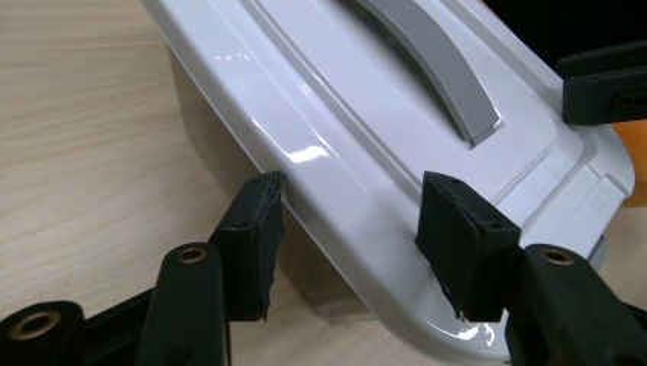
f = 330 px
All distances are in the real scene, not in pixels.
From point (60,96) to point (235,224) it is 24 centimetres.
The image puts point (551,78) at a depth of 18 centimetres.
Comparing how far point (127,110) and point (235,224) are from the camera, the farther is point (127,110).
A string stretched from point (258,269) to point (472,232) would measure 5 centimetres.
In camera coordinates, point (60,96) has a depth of 23 centimetres.
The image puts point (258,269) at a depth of 7 centimetres.
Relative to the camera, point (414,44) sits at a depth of 14 centimetres.
